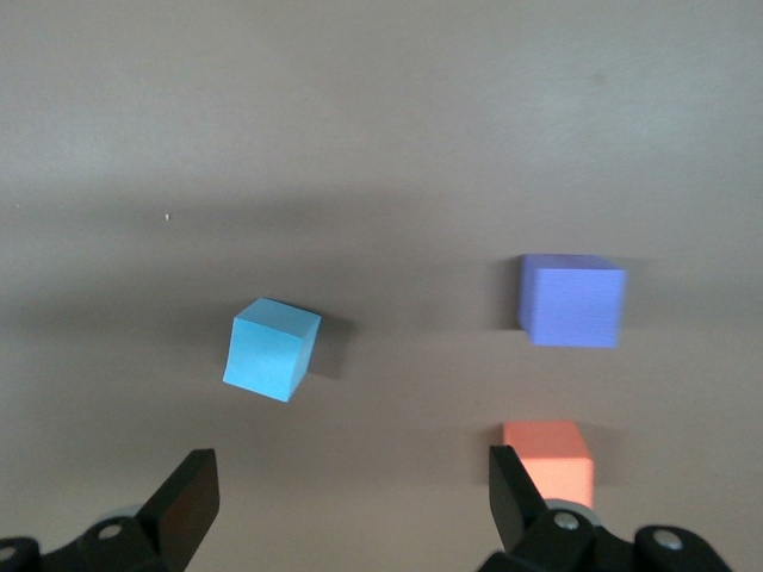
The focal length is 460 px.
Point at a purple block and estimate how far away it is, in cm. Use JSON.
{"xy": [570, 299], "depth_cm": 33.8}
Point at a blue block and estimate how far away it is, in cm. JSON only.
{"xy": [272, 348], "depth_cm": 37.4}
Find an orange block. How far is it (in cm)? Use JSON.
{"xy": [549, 462], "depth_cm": 37.7}
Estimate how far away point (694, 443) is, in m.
0.420
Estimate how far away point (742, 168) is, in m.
0.354
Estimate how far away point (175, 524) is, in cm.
11.9
